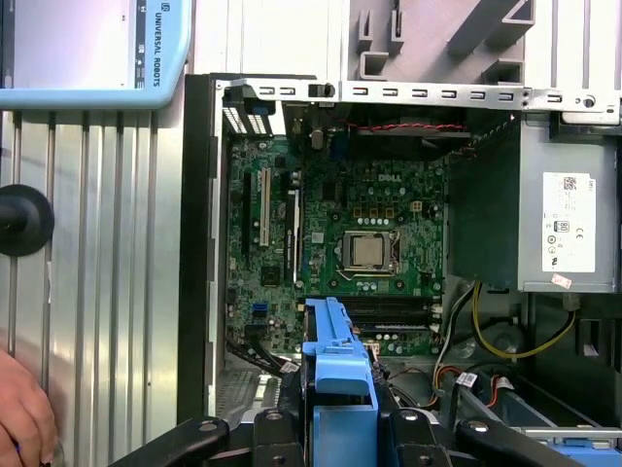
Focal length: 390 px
Question: If a second camera were placed far out along the first camera's view direction, facing back at it, which object would it see as more distant, the CPU socket or the blue bracket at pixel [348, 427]?
Answer: the blue bracket

Question: In standard image coordinates, where y grows downward, which of the blue bracket or the CPU socket has the smaller y value?
Answer: the CPU socket

